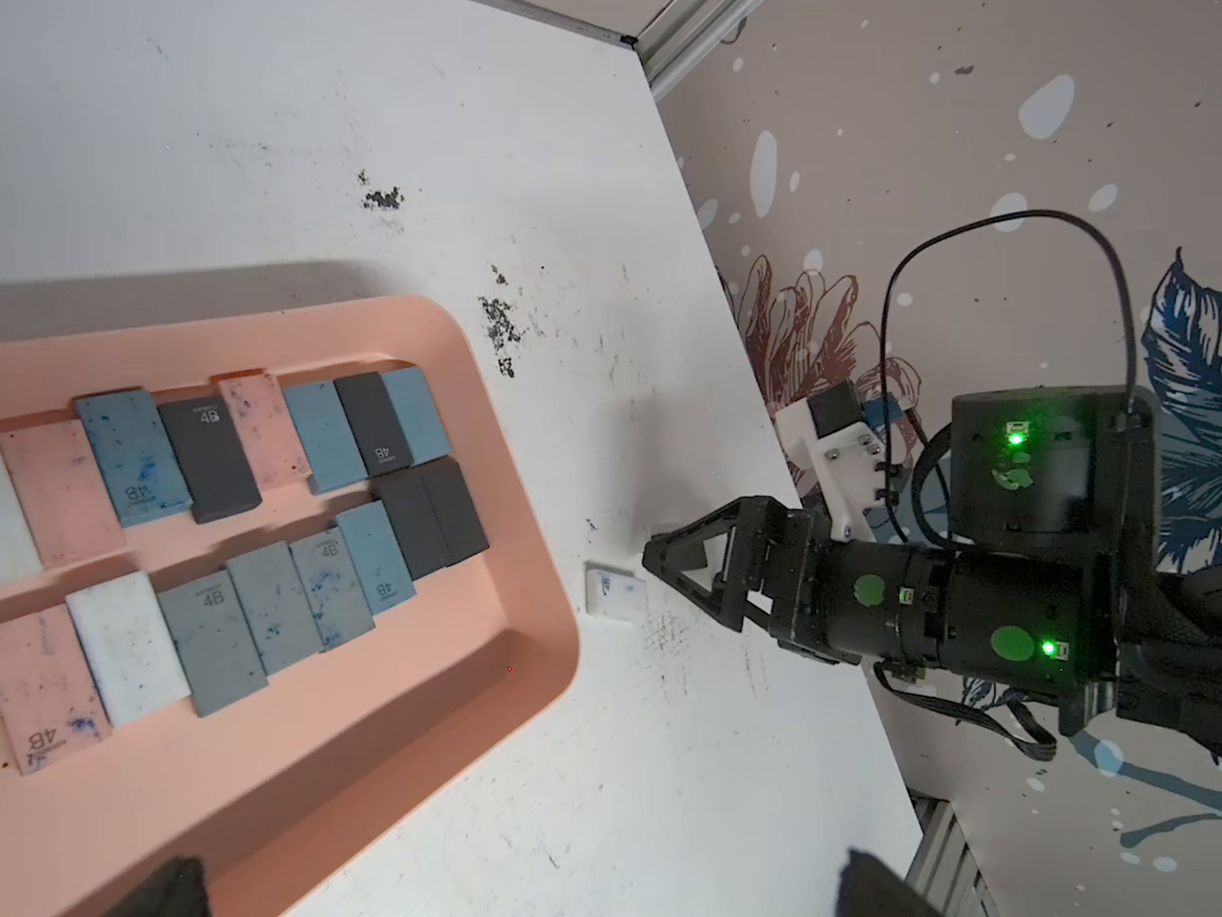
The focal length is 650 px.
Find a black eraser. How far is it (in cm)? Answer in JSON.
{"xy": [363, 388], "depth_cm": 30.3}
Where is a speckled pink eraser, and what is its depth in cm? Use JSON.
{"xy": [255, 400], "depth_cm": 27.0}
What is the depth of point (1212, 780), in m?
0.47
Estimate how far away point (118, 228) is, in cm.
26.2
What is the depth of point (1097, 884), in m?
0.55
